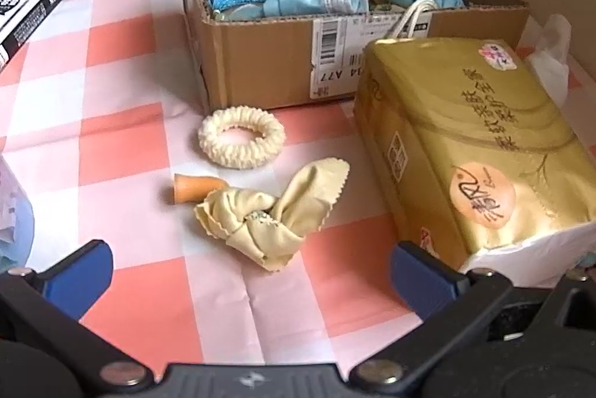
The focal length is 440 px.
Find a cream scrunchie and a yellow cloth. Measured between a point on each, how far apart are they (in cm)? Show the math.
Cream scrunchie: at (240, 138), depth: about 25.5 cm
Yellow cloth: at (274, 217), depth: about 19.7 cm
Gap across the image: about 4.0 cm
Depth gap = 25.5 - 19.7 = 5.8 cm
Distance = sqrt(gap across the image^2 + depth gap^2) = sqrt(4.0^2 + 5.8^2) = 7.0 cm
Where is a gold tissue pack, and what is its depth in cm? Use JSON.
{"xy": [479, 146], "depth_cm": 17.2}
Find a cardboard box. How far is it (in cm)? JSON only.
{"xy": [257, 53], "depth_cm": 23.4}
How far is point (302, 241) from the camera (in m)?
0.20
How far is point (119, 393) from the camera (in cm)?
5.6
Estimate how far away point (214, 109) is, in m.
0.26
